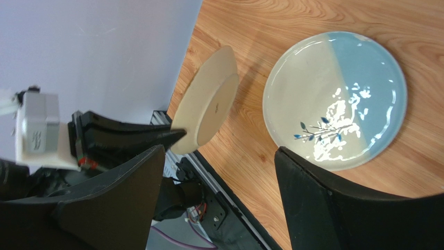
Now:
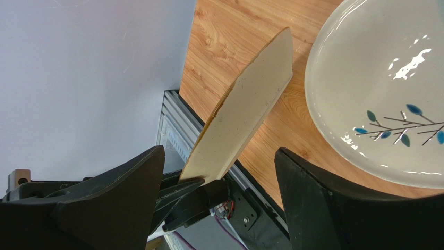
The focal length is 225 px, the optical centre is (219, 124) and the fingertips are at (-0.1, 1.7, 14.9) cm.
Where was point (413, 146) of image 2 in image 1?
[326, 144]
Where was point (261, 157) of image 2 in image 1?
[231, 163]
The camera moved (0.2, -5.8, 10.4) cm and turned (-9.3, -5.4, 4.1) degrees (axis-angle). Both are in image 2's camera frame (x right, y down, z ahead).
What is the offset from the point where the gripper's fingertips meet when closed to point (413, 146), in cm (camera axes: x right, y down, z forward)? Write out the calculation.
In image 1: (326, 144)
Lens distortion: small
With the camera's turn undone = (326, 144) rotated by (9.3, 5.4, -4.1) degrees = (353, 99)
Shift in x = 353 - 413 = -60 px
Pixels from centre = 353 - 219 = 134 px
Depth = (focal length × move right - pixels from centre × move ahead) / shift = (225 × 0.2 - 134 × 10.4) / (-60) = (45 - 1393.6) / (-60) = -1348.6 / (-60) = 22.5 cm
Right of the camera ≈ 19.8 cm
Down from the camera ≈ 2.2 cm
Offset = (right, down, depth) - fingertips = (19.8, 2.2, 22.5) - (-0.1, 1.7, 14.9) = (19.9, 0.5, 7.6) cm
Between the fingers? no
